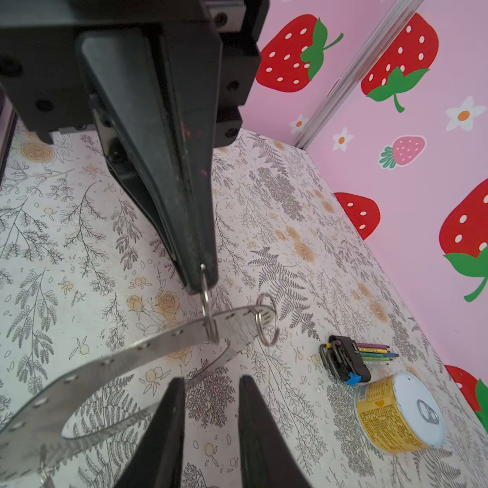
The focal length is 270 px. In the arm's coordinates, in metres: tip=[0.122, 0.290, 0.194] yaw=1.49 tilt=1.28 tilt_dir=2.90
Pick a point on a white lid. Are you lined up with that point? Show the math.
White lid: pixel (418, 406)
Spot straight below the gripper: (98, 467)
Error right in the image: about 0.337 m
Error up in the image: about 0.059 m
Image right, in the arm's axes = (cos(yaw), sin(yaw)) = (cos(1.49), sin(1.49)) = (0.081, 0.997)
Image up, in the arm's axes = (-sin(yaw), cos(yaw)) = (-0.997, 0.081)
Move = error right * image right + error up * image up = 0.337 * (0.081, 0.997) + 0.059 * (-0.997, 0.081) = (-0.032, 0.341) m
Goal = tip + move = (0.122, 0.290) + (-0.032, 0.341) = (0.090, 0.631) m
Length of the move = sqrt((-0.032)^2 + 0.341^2) = 0.342 m
Lined up (within 0.02 m)? 0.342 >= 0.02, so no
